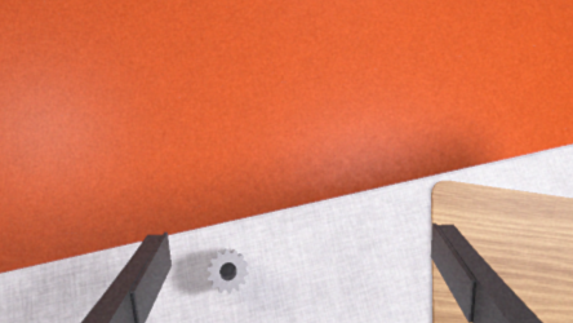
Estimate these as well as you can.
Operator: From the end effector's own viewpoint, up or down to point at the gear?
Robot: down
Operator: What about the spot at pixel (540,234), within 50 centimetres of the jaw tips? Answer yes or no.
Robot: Yes.
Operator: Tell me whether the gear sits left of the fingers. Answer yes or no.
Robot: Yes.
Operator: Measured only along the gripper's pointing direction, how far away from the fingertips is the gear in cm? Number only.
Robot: 6
